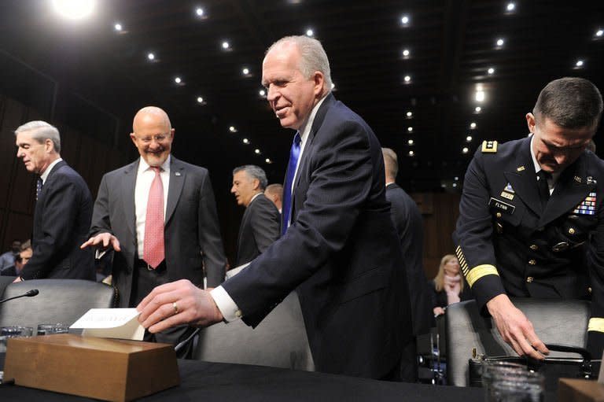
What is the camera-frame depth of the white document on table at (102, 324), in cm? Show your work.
Edges: (70, 326), (145, 333)
Real size across the view ≈ 14.7 cm
Size in the image = sqrt((145 - 70)^2 + (333 - 326)^2) = 75 px
Focal length ≈ 470 px
Distance from the camera = focal length * real size / size in the image = 470 * 14.7 / 75 = 92.1 cm
